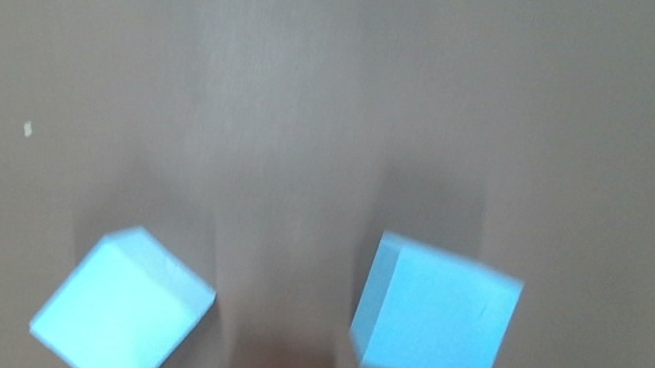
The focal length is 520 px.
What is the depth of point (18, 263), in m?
0.314
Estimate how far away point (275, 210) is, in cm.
30.7
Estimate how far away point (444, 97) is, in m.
0.299
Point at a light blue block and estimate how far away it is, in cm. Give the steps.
Pixel: (130, 302)
Edge pixels: (73, 366), (172, 256)
Span in pixels = sqrt((172 - 73)^2 + (366 - 256)^2) = 148 px
Real span: about 7.8 cm
Distance from the camera = focal length * real span / span in pixels = 520 * 7.8 / 148 = 27.4 cm
